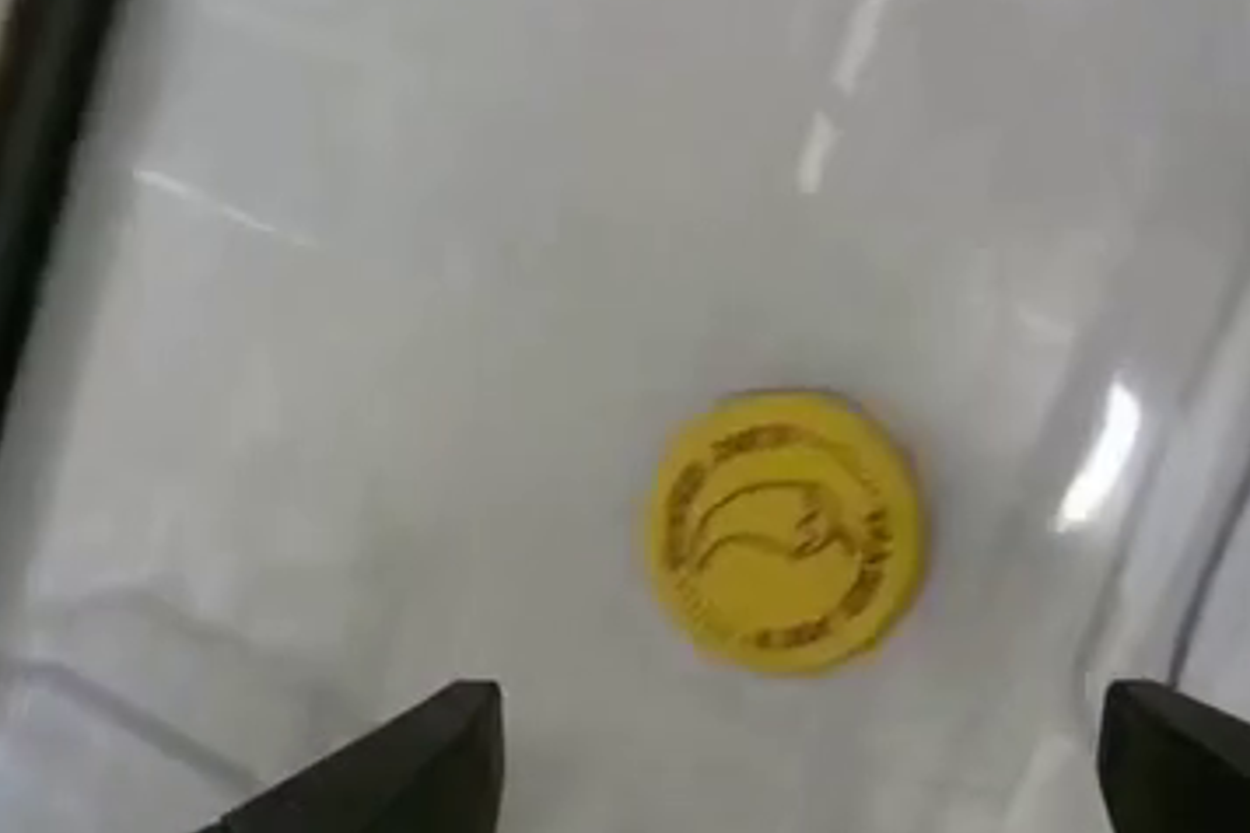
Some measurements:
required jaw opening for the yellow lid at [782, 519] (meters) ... 0.05
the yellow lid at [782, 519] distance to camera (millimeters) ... 186
